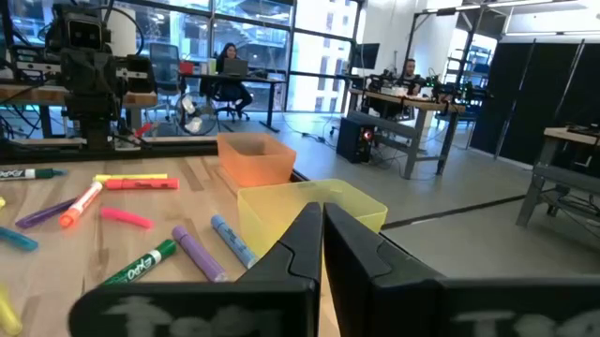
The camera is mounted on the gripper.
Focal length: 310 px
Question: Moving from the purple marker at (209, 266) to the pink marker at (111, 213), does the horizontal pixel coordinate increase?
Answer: no

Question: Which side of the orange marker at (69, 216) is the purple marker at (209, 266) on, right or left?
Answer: right

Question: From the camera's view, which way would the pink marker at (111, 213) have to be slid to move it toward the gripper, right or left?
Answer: right

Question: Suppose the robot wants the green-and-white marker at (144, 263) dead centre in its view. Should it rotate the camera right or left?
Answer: left

